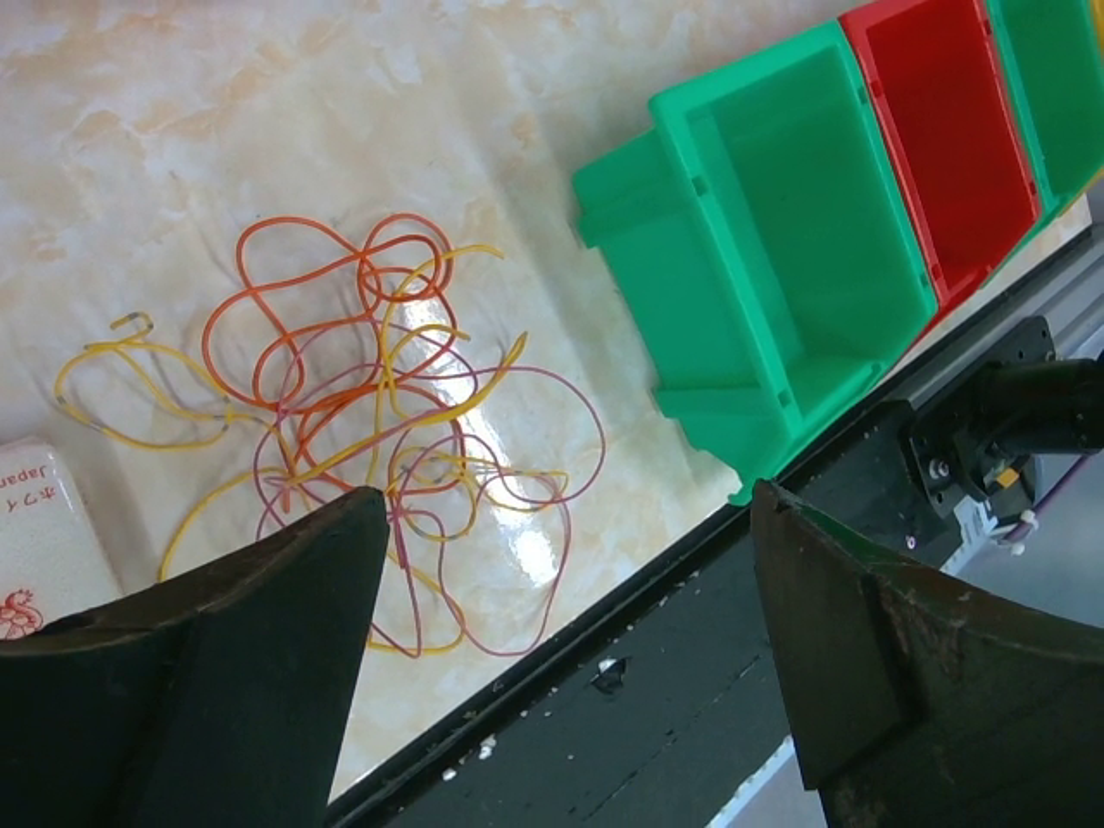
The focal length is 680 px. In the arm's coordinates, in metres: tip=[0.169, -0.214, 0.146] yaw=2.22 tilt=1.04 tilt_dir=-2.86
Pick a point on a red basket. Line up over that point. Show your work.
Red basket: at (928, 59)
Where the gripper would land: (390, 482)
Offset right in the picture: about 0.280 m
Offset up in the picture: about 0.231 m
Picture right, in the arm's axes = (cos(yaw), sin(yaw)) = (cos(2.22), sin(2.22)) = (-0.605, 0.797)
Picture up, in the arm's axes = (-sin(yaw), cos(yaw)) = (-0.797, -0.605)
Move = offset right * picture right + offset up * picture up = 0.280 * (-0.605, 0.797) + 0.231 * (-0.797, -0.605) = (-0.354, 0.083) m
Target = tip + move = (0.169, -0.214) + (-0.354, 0.083) = (-0.185, -0.131) m
Length of the move = sqrt((-0.354)^2 + 0.083^2) = 0.364 m
Lined up before the move (within 0.02 m)? 0.364 >= 0.02, so no
